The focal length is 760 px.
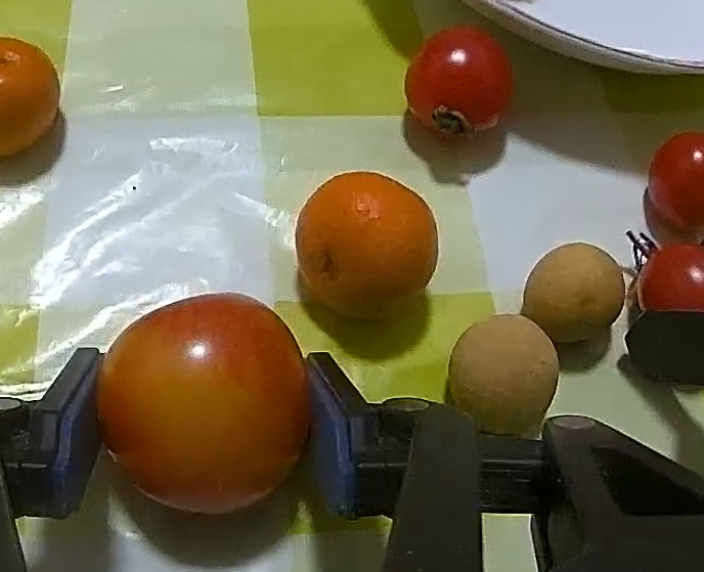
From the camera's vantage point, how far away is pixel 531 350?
17.2cm

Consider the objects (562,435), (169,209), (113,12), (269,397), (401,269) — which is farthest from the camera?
(113,12)

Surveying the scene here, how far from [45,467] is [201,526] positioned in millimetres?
63

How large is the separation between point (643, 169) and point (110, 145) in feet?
0.53

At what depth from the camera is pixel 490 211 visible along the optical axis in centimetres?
21.1

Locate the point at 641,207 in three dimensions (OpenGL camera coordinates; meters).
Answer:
(0.088, 0.021, -0.220)

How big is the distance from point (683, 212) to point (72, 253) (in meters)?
0.17

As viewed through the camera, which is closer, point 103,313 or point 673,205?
point 103,313

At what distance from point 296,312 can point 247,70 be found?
0.08m

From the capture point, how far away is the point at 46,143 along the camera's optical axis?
198mm

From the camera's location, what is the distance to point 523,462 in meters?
0.10

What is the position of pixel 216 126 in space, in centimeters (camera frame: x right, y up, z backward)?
(-3.8, 4.5, -21.0)

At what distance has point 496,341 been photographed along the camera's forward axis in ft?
0.56

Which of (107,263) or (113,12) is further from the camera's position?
(113,12)

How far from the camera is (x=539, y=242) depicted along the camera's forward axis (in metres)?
0.21

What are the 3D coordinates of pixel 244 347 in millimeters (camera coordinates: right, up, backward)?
(-18, -11, -130)

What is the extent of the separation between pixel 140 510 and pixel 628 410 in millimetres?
122

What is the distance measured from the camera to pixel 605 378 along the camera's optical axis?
192 mm

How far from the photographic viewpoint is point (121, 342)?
0.13 metres

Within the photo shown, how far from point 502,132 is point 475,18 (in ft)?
0.16

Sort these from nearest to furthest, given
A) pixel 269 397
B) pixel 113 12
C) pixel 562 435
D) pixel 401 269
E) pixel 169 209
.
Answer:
pixel 562 435 → pixel 269 397 → pixel 401 269 → pixel 169 209 → pixel 113 12

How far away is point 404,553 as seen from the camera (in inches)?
2.97

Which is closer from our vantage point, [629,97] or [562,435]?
[562,435]
